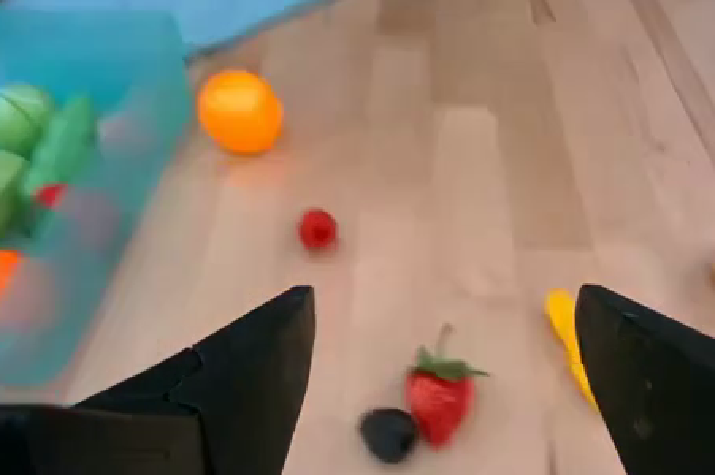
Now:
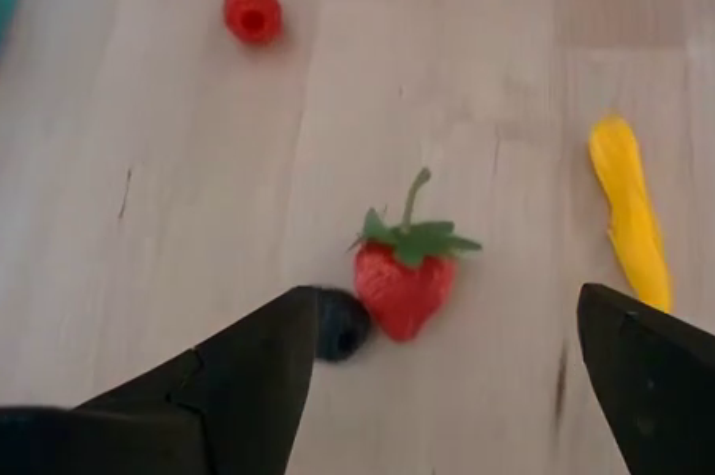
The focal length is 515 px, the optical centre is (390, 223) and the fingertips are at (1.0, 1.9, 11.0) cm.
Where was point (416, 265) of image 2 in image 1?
[453, 380]
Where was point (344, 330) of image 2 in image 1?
[403, 435]
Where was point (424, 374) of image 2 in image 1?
out of view
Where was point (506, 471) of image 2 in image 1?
out of view
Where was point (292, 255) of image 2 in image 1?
[352, 391]
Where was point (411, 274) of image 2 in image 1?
[449, 387]
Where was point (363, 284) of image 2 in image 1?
[414, 398]
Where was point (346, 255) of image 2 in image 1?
[393, 388]
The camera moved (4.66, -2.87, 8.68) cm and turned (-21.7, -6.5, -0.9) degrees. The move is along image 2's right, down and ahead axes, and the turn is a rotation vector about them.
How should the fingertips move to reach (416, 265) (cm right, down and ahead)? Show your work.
Same point in image 1: (453, 380)
Lens distortion: small
With the camera's turn undone = (453, 380) rotated by (21.7, 6.5, 0.9) degrees = (509, 183)
Disparity in x = 509 - 416 = 93 px
Pixels from centre = 509 - 390 = 119 px
Depth = (focal length × move right - pixels from centre × move ahead) / disparity = (515 × 4.66 - 119 × 8.68) / 93 = (2399.9 - 1032.92) / 93 = 1366.98 / 93 = 14.7 cm
Right of the camera = (x - centre x) × depth / focal length = (416 - 390) × 14.7 / 515 = 0.7 cm
Down from the camera = (y - centre y) × depth / focal length = (265 - 223) × 14.7 / 515 = 1.2 cm
Offset = (right, down, depth) - fingertips = (0.7, 1.2, 14.7) - (1.0, 1.9, 11.0) = (-0.3, -0.7, 3.7) cm
Between the fingers? no
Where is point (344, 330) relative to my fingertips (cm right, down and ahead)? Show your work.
Same point in image 1: (403, 435)
Lens distortion: small
With the camera's turn undone = (403, 435) rotated by (21.7, 6.5, 0.9) degrees = (458, 230)
Disparity in x = 458 - 344 = 114 px
Pixels from centre = 458 - 390 = 68 px
Depth = (focal length × move right - pixels from centre × move ahead) / disparity = (515 × 4.66 - 68 × 8.68) / 114 = (2399.9 - 590.24) / 114 = 1809.66 / 114 = 15.9 cm
Right of the camera = (x - centre x) × depth / focal length = (344 - 390) × 15.9 / 515 = -1.4 cm
Down from the camera = (y - centre y) × depth / focal length = (330 - 223) × 15.9 / 515 = 3.3 cm
Offset = (right, down, depth) - fingertips = (-1.4, 3.3, 15.9) - (1.0, 1.9, 11.0) = (-2.4, 1.4, 4.9) cm
Between the fingers? no
